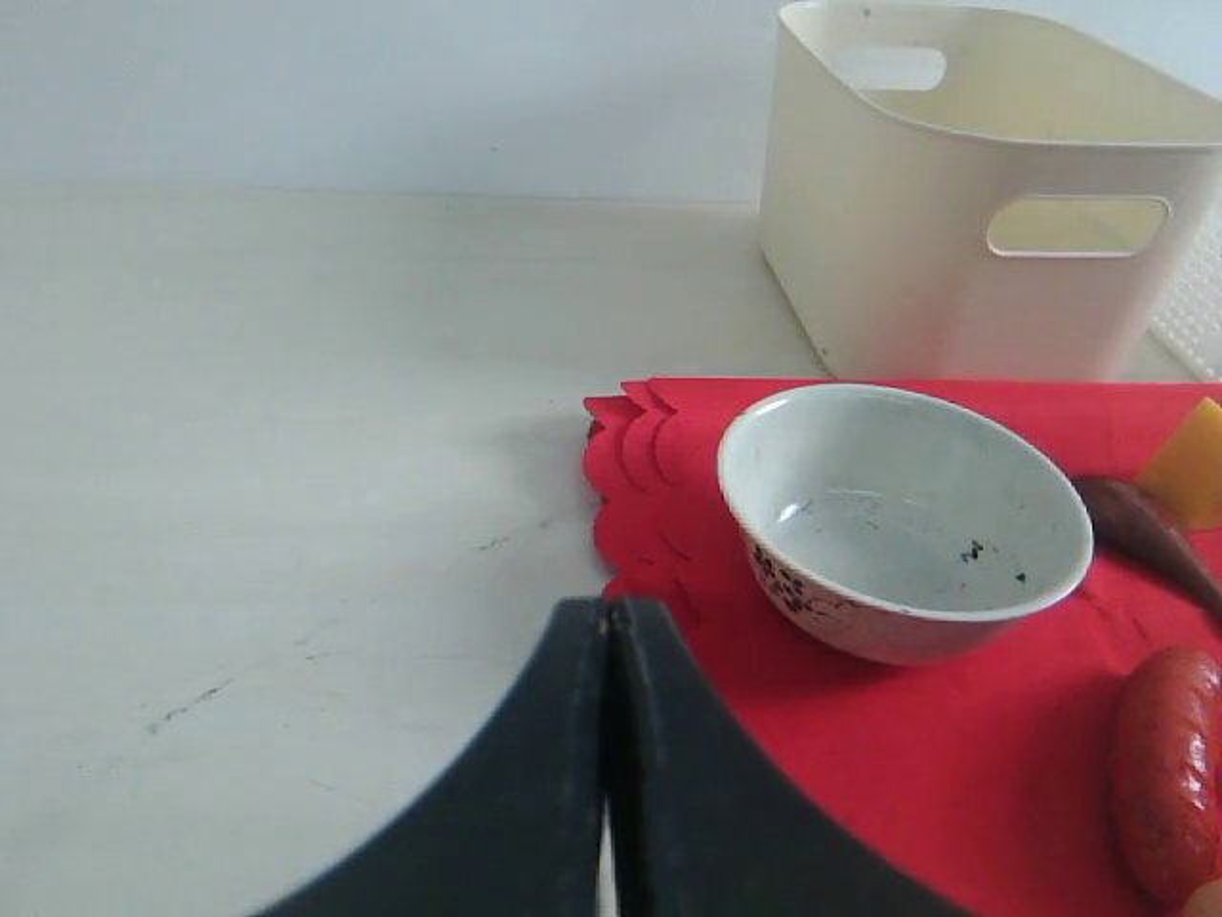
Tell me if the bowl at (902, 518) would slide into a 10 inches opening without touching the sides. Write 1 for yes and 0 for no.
1

